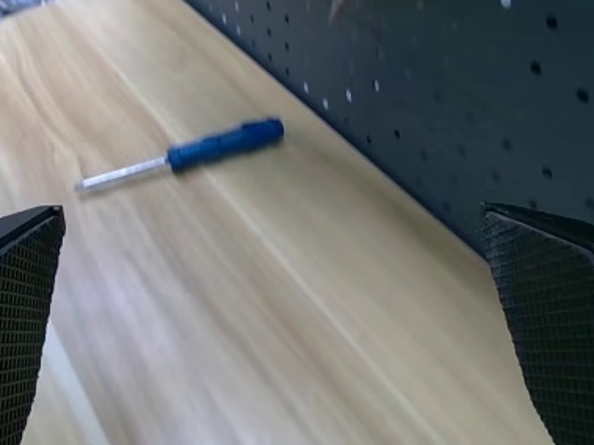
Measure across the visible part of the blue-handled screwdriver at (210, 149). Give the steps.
Physical size ~ 15.4 cm
Endpoints: (78, 191), (283, 126)
Size in the image = sqrt((283 - 78)**2 + (191 - 126)**2) = 215 px
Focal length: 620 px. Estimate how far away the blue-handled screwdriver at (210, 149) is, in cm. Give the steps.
Distance = focal length * physical size / size in the image = 620 * 15.4 / 215 = 44.4 cm
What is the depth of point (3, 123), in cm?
50.3
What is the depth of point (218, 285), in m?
0.379
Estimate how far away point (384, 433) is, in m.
0.310
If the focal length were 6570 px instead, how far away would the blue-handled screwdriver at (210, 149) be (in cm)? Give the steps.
Distance = focal length * physical size / size in the image = 6570 * 15.4 / 215 = 470.6 cm
